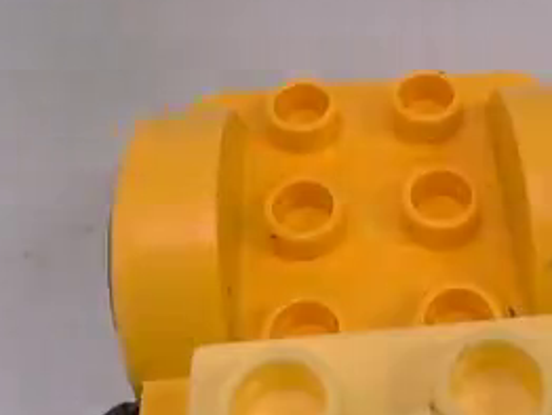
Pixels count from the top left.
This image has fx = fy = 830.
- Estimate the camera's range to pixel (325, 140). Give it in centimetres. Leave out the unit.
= 10.5
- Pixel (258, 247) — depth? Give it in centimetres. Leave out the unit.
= 9.8
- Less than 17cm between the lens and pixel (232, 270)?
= yes
